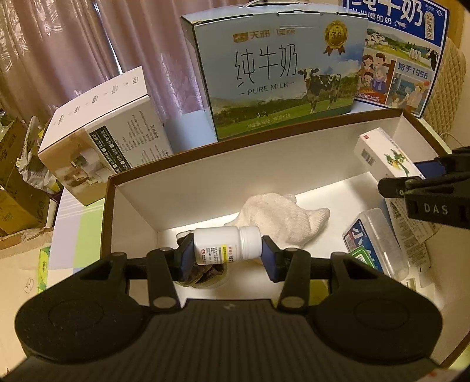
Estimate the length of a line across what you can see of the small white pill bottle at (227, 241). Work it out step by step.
Real size ≈ 2.5 cm
Endpoints: (226, 226), (229, 262)
Size in the image = √((229 - 226)² + (262 - 226)²) = 36 px
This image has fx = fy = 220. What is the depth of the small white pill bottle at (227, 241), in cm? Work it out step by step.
Depth = focal length × real size / size in the image = 220 × 2.5 / 36 = 15.3 cm
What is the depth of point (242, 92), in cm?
27.6
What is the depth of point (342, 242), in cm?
23.3
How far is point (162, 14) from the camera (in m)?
0.830
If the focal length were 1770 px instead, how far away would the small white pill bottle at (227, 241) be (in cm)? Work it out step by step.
Depth = focal length × real size / size in the image = 1770 × 2.5 / 36 = 122.9 cm
